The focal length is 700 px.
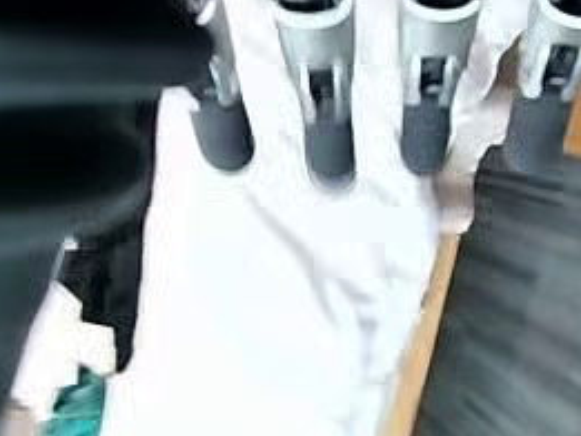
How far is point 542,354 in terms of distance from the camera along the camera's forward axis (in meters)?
0.978

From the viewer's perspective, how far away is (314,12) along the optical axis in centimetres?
13.2

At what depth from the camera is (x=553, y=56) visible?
0.450 ft

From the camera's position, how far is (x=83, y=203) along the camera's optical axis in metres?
0.080

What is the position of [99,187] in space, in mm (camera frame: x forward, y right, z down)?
(82, -21, -3)

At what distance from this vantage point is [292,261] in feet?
2.033

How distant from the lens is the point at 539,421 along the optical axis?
3.158 ft

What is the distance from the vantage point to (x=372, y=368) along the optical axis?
649mm

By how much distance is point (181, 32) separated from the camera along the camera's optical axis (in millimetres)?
77

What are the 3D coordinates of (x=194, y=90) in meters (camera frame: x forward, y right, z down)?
(0.150, -0.019, -0.026)

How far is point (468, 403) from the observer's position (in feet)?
3.701

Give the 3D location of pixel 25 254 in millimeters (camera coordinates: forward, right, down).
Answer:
(83, -30, 4)
